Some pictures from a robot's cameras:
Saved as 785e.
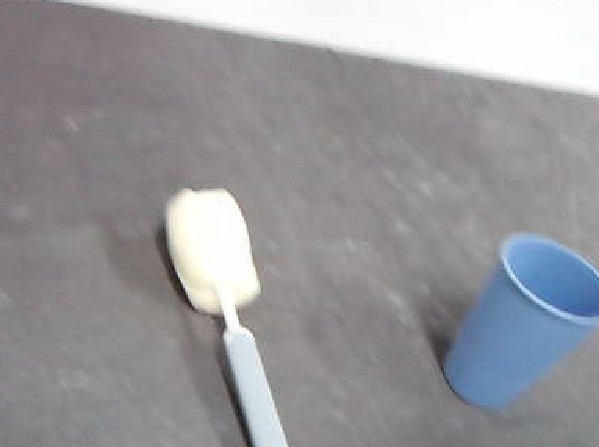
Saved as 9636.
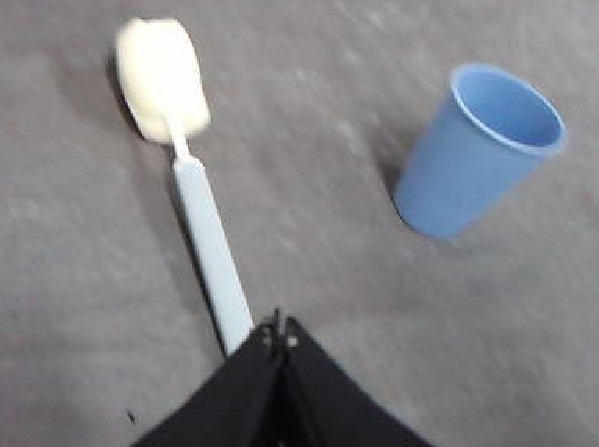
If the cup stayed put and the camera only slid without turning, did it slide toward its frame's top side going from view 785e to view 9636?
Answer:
No
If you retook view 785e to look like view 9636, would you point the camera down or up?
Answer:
Down
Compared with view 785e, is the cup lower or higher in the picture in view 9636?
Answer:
Higher
